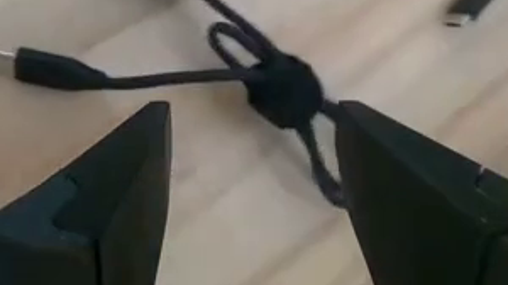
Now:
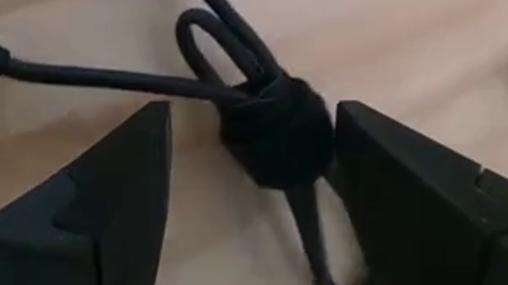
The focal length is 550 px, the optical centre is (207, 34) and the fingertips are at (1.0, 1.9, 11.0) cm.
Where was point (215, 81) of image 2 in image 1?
[239, 67]
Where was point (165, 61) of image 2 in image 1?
[204, 60]
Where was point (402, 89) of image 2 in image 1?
[365, 43]
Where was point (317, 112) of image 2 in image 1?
[308, 76]
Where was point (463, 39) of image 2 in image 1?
[402, 0]
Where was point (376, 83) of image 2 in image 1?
[347, 43]
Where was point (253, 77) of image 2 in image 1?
[264, 59]
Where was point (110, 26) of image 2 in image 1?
[163, 41]
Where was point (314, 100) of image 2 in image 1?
[304, 68]
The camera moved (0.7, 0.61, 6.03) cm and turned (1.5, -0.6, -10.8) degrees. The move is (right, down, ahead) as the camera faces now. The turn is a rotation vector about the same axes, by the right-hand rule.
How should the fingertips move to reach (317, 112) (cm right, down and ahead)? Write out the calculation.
In image 1: (308, 76)
Lens distortion: small, but the point shifts too little to triangulate reliably
Depth by eye ≈ 11.4 cm
Right of the camera = (x - centre x) * depth / focal length = (317 - 207) * 11.4 / 550 = 2.3 cm
Down from the camera = (y - centre y) * depth / focal length = (112 - 34) * 11.4 / 550 = 1.6 cm
From the fingertips = (right, down, depth) - fingertips = (2.3, 1.6, 11.4) - (1.0, 1.9, 11.0) = (1.3, -0.3, 0.4) cm
Between the fingers? maybe
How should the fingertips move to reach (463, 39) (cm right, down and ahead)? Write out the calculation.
In image 1: (402, 0)
Lens distortion: small
Without the rotation = (402, 0) rotated by (-1.5, 0.6, 10.8) degrees = (410, 52)
Disparity in x = 410 - 463 = -53 px
Pixels from centre = 410 - 207 = 203 px
Depth = (focal length * move right - pixels from centre * move ahead) / disparity = (550 * 0.7 - 203 * 6.03) / (-53) = (385 - 1224.09) / (-53) = -839.09 / (-53) = 15.8 cm
Right of the camera = (x - centre x) * depth / focal length = (463 - 207) * 15.8 / 550 = 7.4 cm
Down from the camera = (y - centre y) * depth / focal length = (39 - 34) * 15.8 / 550 = 0.1 cm
From the fingertips = (right, down, depth) - fingertips = (7.4, 0.1, 15.8) - (1.0, 1.9, 11.0) = (6.4, -1.8, 4.8) cm
Between the fingers? no
